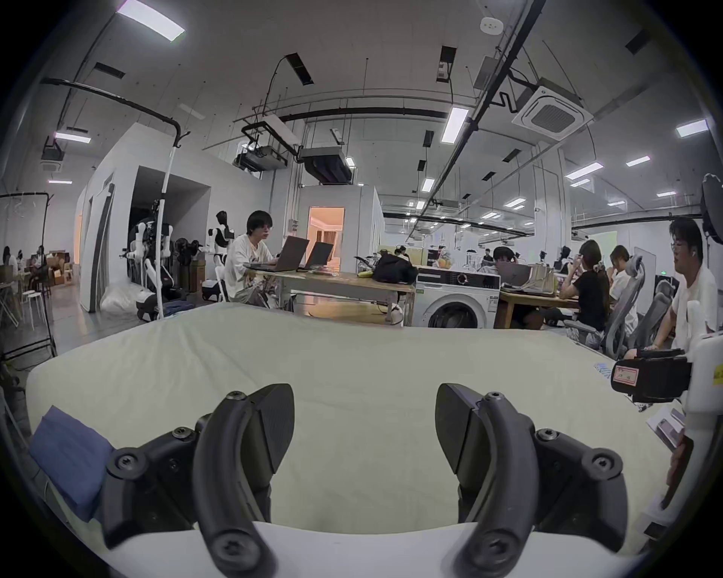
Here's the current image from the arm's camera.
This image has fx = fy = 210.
Measured from the camera, the surface at (282,158) sits behind the surface at (268,265) by 12.3ft.
Measured from the camera, the surface at (440,146) sits behind the surface at (261,278) by 13.6ft.
Measured from the camera, the surface at (391,237) sits behind the surface at (217,325) by 23.8ft.
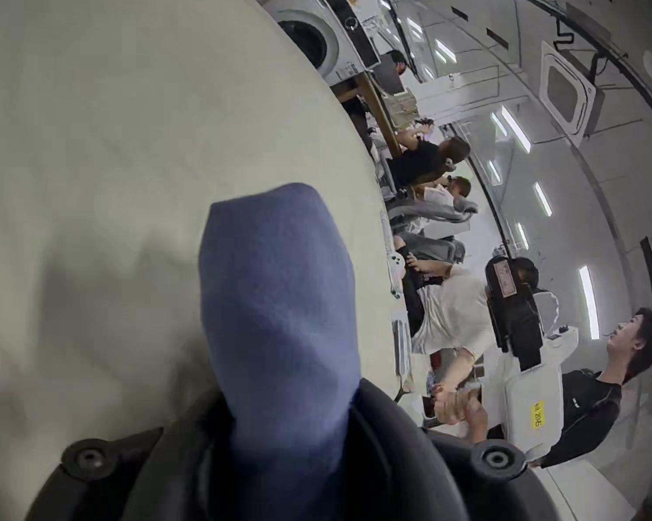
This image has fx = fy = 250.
Measured from the camera, the surface at (314,151) sits behind the surface at (99,383) by 1.2ft.
Measured from the camera, the surface at (382,73) sits behind the surface at (89,366) by 4.3ft.
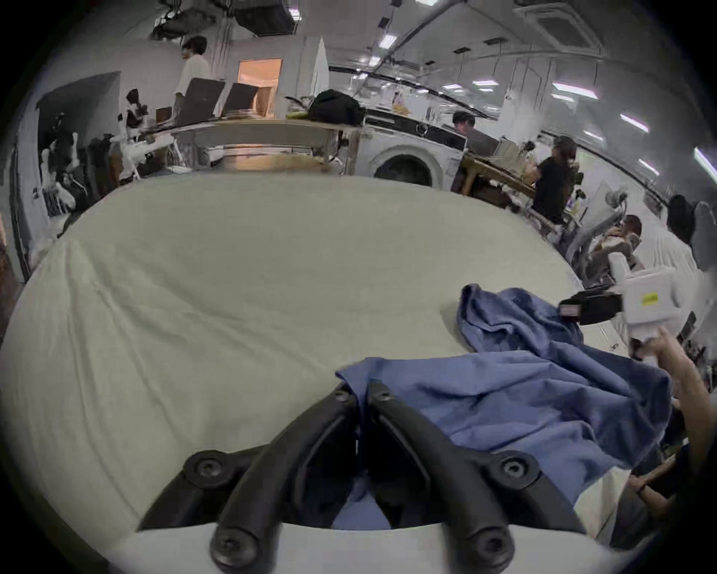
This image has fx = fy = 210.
Measured from the camera, the surface at (494,177) sits behind the surface at (182,302) by 2.7ft.
Measured from the camera, the surface at (504,132) sits behind the surface at (542,316) by 12.0ft.
